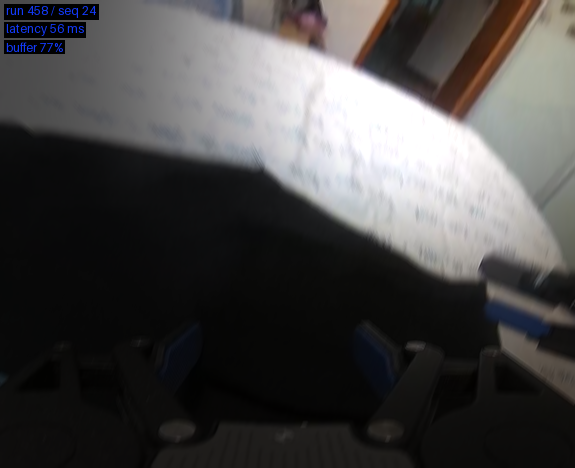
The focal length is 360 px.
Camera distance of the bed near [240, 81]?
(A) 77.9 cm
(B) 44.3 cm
B
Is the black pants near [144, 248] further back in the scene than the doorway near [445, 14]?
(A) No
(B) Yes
A
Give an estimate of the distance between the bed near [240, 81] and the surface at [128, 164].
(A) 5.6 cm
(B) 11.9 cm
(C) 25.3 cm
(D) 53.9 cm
C
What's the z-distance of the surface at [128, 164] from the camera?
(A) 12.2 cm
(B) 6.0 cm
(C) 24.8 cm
C
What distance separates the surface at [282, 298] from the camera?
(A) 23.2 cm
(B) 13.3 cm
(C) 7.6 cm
A
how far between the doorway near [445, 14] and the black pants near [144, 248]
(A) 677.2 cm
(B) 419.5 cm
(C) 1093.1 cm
B
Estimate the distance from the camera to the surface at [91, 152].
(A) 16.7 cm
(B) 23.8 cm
B
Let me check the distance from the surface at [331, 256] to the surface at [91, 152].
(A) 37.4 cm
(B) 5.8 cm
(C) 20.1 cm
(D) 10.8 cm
C
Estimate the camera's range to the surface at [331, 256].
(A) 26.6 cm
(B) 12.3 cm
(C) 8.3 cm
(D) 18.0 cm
A
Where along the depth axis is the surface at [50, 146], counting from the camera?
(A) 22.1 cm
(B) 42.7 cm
A
